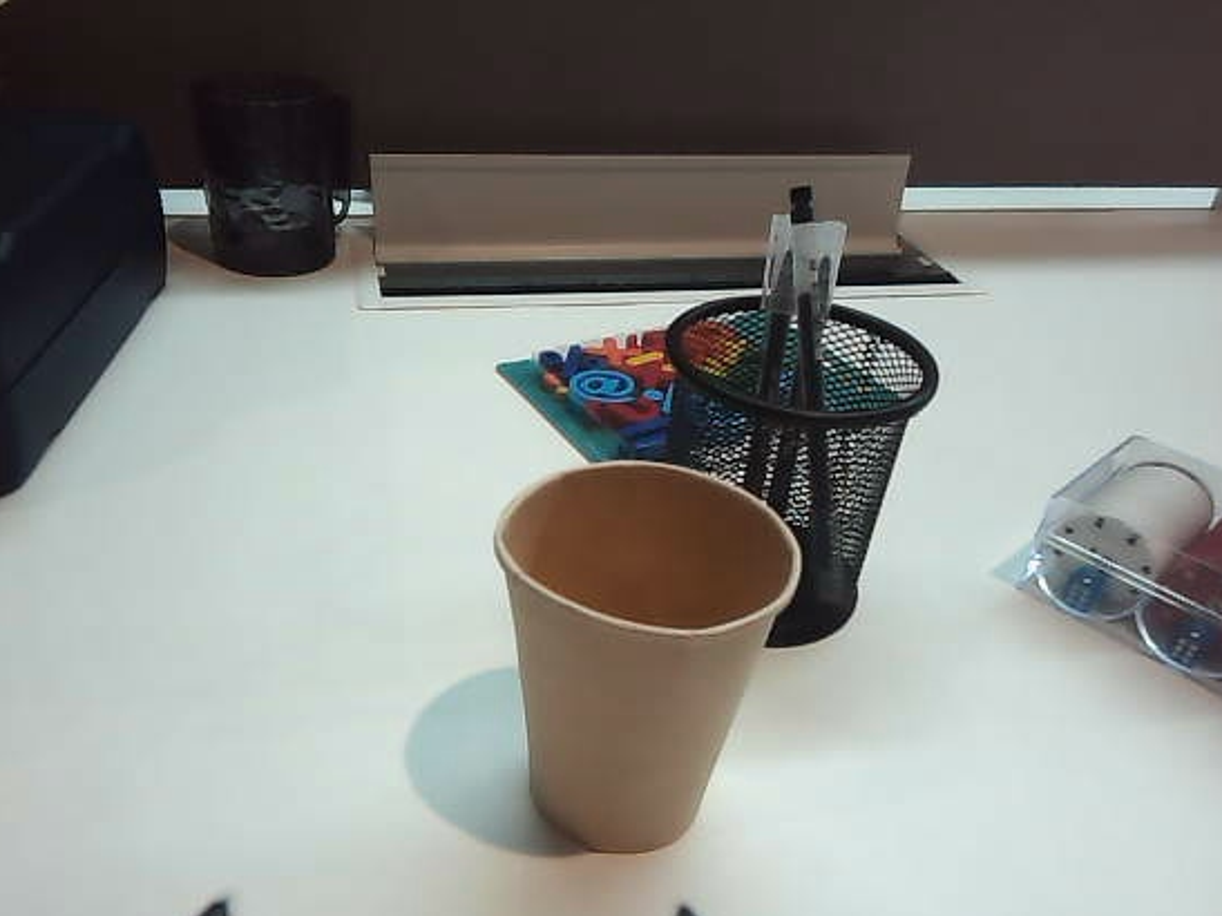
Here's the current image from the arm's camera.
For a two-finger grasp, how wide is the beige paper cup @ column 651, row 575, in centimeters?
6.2 centimeters.
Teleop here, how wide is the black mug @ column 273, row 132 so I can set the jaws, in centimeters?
8.8 centimeters.
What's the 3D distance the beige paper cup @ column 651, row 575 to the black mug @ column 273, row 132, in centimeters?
40.7 centimeters.
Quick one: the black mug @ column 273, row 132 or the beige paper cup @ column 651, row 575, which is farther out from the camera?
The black mug.
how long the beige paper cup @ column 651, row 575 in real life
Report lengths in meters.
0.106 meters.
